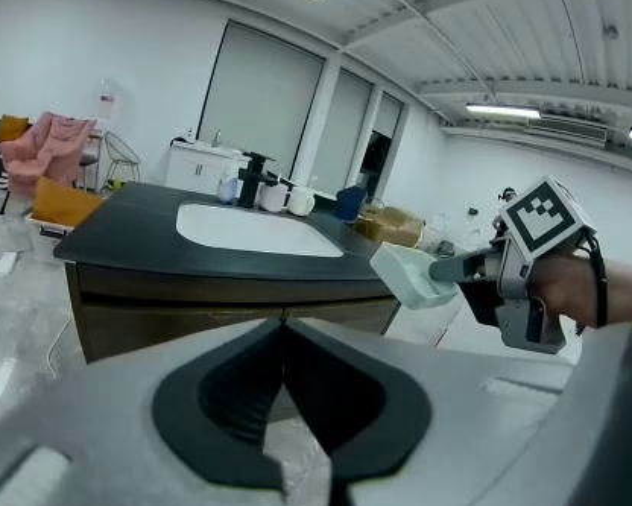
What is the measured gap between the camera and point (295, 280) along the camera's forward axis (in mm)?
443

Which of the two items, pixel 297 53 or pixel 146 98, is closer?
pixel 146 98

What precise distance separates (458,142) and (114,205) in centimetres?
605.1

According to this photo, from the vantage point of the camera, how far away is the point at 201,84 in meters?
2.192

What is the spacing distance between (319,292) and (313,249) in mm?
173

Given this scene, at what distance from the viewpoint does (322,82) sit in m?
2.945

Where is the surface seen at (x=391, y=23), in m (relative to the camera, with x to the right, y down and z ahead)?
(0.996, -2.559, 1.824)

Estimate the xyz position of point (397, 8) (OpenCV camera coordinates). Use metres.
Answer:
(1.066, -2.671, 1.677)

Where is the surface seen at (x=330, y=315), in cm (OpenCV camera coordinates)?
(3.5, 14.9, 55.4)

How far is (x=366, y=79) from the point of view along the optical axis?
324.0 cm

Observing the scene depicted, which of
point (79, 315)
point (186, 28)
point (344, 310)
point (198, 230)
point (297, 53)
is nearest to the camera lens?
point (79, 315)

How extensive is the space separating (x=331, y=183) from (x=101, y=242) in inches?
153.17

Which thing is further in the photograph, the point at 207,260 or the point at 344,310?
the point at 344,310

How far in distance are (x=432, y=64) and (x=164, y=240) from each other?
13.746 feet

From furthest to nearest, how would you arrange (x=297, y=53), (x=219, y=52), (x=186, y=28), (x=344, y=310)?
(x=297, y=53) → (x=219, y=52) → (x=186, y=28) → (x=344, y=310)

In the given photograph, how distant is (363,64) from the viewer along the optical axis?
305.8 centimetres

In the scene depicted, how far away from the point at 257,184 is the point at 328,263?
381 mm

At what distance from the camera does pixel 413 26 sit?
1.882 meters

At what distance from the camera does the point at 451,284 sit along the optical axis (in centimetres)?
28.8

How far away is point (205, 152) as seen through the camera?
222.3 centimetres

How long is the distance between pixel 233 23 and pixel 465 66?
3.380m

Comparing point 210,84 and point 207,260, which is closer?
point 207,260

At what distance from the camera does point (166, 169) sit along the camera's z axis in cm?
246.1
